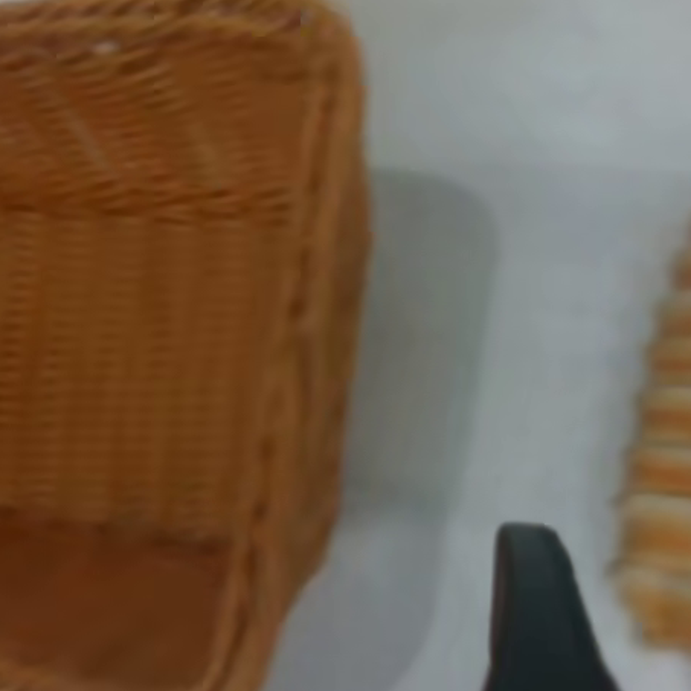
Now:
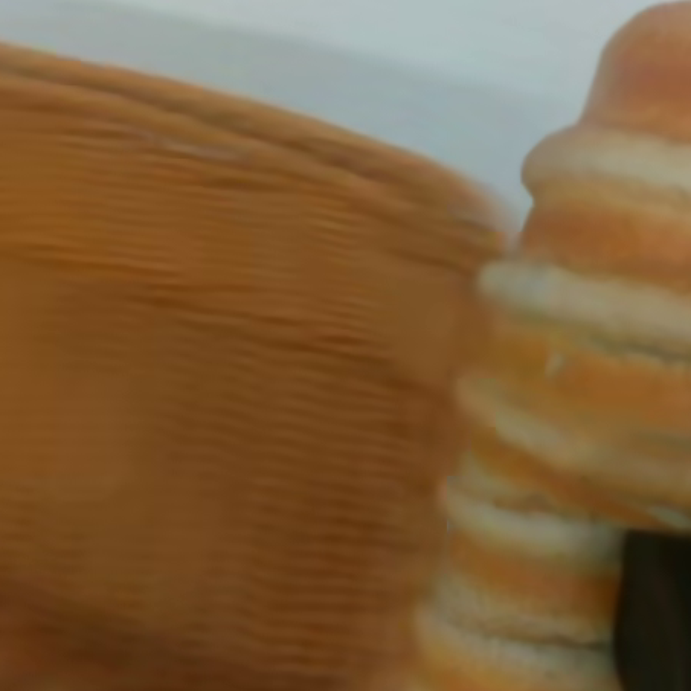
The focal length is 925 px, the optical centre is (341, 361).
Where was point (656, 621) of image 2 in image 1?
on the gripper
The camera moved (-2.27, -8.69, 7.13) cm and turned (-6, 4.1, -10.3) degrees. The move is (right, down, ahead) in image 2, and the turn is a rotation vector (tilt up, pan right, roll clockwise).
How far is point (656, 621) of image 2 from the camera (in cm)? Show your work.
Match in image 1: it moves with the camera, so can't triangulate
Estimated depth: about 10.2 cm
